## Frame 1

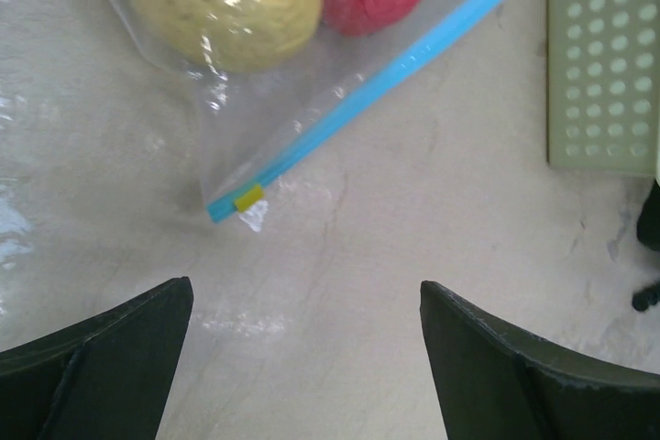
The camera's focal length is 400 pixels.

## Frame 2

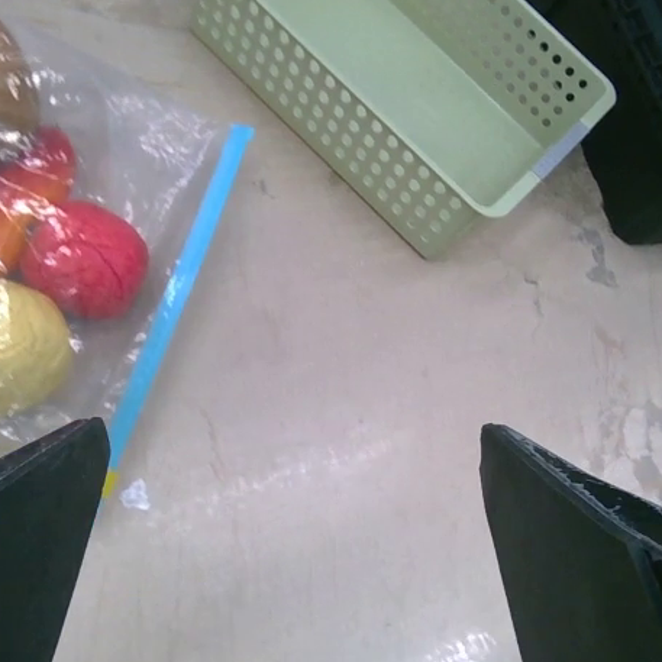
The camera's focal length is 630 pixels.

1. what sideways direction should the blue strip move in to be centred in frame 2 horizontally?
right
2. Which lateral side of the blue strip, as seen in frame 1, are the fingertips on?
left
